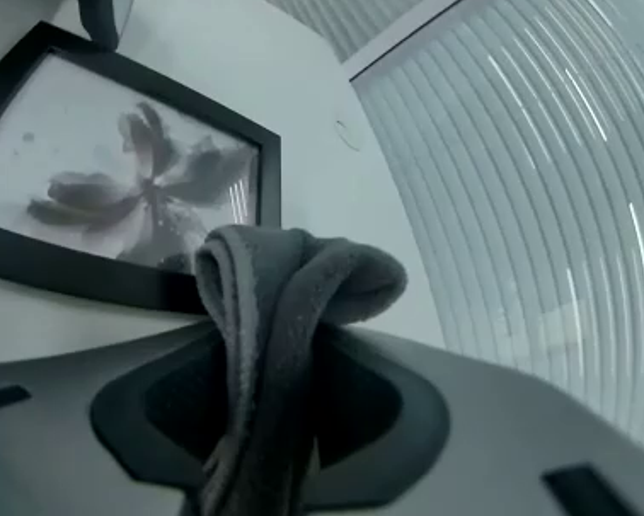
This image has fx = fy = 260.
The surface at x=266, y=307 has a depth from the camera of 8.6 cm.
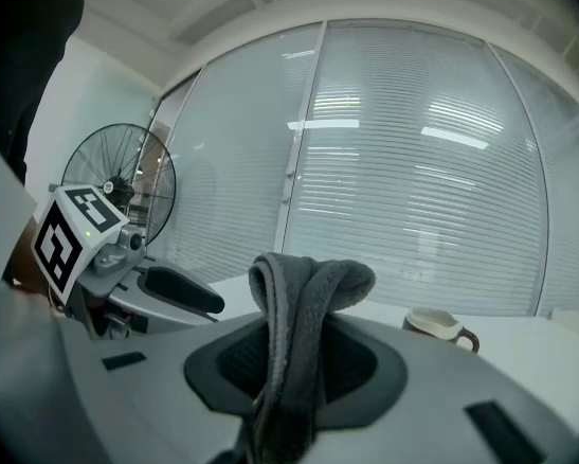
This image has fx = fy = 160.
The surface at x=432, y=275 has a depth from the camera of 35.8 cm.
